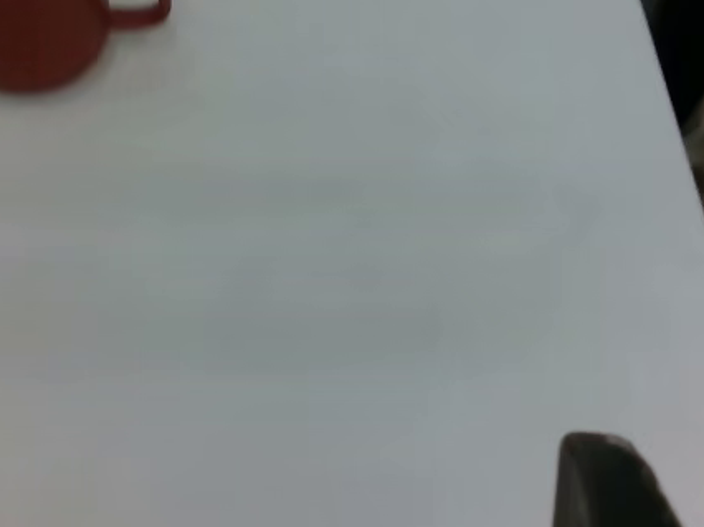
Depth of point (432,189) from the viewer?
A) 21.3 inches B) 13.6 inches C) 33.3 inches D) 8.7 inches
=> A)
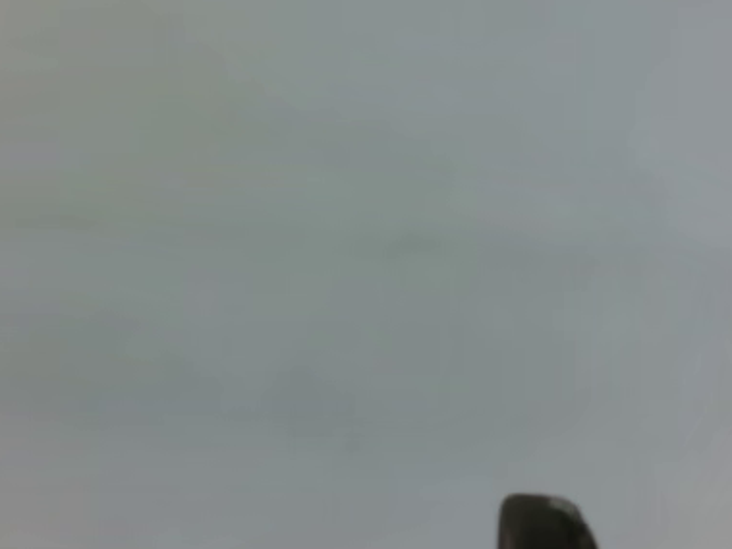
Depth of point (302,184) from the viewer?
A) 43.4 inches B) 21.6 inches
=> B)
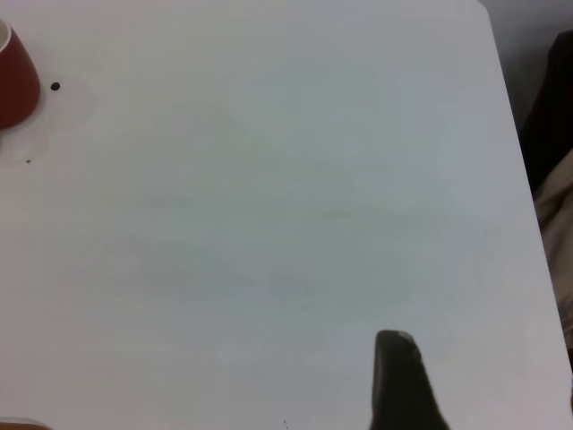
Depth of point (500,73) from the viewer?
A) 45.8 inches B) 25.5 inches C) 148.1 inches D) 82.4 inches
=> B)
